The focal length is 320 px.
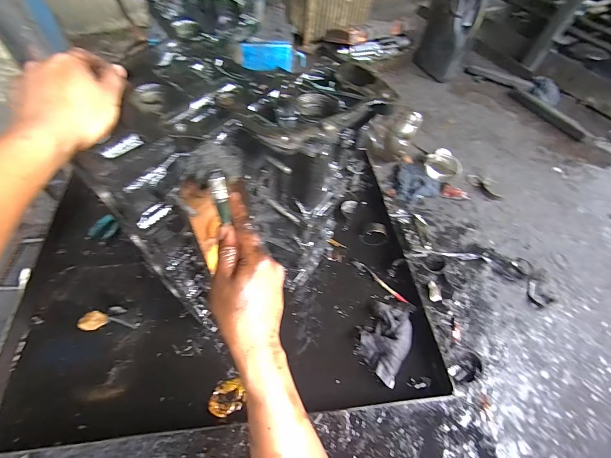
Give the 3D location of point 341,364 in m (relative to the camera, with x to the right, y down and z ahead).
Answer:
(0.073, 0.276, 0.644)

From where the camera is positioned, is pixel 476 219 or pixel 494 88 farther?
pixel 494 88

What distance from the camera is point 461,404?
0.624m

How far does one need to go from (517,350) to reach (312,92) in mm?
710

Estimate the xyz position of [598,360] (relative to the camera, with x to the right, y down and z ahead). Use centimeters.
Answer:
(65.6, 29.4, 70.6)

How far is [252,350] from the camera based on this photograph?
28.2cm

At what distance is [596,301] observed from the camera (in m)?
0.796

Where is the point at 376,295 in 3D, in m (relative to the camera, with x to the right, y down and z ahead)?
(0.165, 0.155, 0.730)

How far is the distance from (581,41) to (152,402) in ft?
7.510

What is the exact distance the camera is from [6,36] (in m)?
0.639

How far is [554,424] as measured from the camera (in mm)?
618

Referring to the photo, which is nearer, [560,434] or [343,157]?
[560,434]

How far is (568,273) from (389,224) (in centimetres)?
49.9

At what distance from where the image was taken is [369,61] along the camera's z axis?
4.170ft

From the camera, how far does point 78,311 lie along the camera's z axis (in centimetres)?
66.8

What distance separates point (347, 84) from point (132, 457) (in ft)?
2.230

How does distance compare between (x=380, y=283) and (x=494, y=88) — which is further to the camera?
(x=494, y=88)

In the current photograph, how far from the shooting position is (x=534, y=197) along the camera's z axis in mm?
1014

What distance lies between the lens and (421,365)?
65.1cm

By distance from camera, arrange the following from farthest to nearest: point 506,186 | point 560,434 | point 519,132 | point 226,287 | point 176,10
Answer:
point 519,132 → point 506,186 → point 560,434 → point 176,10 → point 226,287

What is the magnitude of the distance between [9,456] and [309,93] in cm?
75.3

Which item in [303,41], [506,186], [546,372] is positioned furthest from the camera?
[303,41]

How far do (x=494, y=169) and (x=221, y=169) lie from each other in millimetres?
1049
